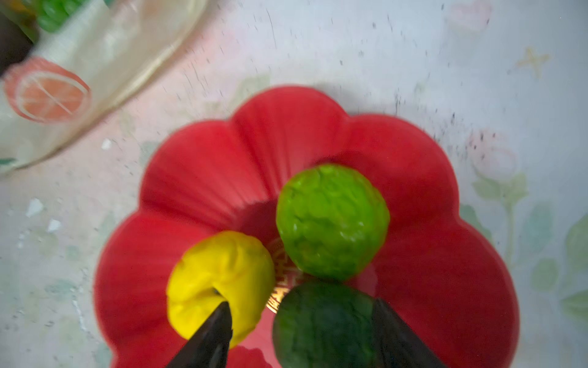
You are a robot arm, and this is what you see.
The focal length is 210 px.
Which way, up or down in its own camera frame, should the end effector shift to point directly at the plastic bag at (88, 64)?
Up
how far forward along the tool axis is the plastic bag relative to the finger tips
Roughly 12.4 cm
L/R offset to the plastic bag from the tips?
Left: 16.7 cm
